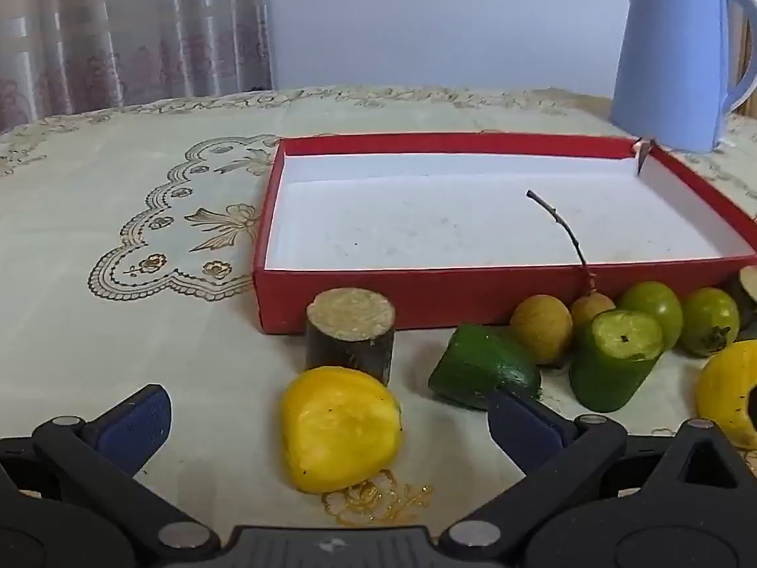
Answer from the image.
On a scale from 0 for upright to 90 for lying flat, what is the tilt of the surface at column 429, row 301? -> Approximately 4°
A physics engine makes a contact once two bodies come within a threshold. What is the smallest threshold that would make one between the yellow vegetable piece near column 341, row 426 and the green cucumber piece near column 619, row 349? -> Approximately 7.7 centimeters
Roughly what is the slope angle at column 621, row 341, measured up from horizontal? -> Approximately 11°
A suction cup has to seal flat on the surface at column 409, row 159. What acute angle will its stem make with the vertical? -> Approximately 72°
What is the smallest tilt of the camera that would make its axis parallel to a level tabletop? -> Approximately 34°
